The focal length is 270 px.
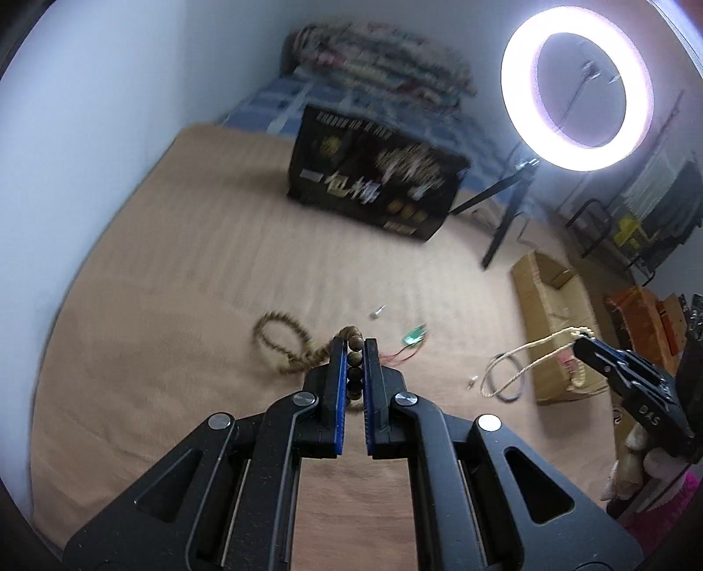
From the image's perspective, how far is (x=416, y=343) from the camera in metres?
0.306

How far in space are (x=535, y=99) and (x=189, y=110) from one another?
1.974 ft

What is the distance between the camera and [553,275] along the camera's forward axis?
0.437 meters

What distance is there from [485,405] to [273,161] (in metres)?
0.494

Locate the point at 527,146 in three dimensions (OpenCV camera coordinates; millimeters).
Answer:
(267, -201, 315)

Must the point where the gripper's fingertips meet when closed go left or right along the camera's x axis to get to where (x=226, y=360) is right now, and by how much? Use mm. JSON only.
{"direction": "left", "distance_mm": 122}

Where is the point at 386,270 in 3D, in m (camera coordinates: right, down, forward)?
(0.045, -0.010, 0.359)

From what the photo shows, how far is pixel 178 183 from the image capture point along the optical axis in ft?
1.111

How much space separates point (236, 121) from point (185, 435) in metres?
0.640

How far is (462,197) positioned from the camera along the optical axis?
554mm

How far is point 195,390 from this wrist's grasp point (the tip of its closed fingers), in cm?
18.0

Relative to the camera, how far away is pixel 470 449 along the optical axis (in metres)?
0.062

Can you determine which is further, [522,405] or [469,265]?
[469,265]

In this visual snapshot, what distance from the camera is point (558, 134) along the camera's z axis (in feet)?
0.894

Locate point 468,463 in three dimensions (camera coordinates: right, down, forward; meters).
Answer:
(0.034, 0.055, 0.061)

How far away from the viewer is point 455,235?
457mm

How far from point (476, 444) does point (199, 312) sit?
27.3 cm

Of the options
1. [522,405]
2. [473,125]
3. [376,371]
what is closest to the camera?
[376,371]

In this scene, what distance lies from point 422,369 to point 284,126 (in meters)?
0.582

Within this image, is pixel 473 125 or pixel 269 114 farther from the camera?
pixel 473 125

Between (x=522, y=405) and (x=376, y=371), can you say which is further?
(x=522, y=405)

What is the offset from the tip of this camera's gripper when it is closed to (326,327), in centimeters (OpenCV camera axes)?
(-2.8, 1.9, 15.6)

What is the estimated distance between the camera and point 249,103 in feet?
2.006

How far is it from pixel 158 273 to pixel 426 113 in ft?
3.621

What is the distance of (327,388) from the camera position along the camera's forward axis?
8.5cm

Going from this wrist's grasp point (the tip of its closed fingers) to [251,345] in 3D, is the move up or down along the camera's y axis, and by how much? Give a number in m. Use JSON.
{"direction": "down", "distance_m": 0.033}

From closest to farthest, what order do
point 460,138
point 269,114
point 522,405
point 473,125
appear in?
point 522,405
point 269,114
point 460,138
point 473,125
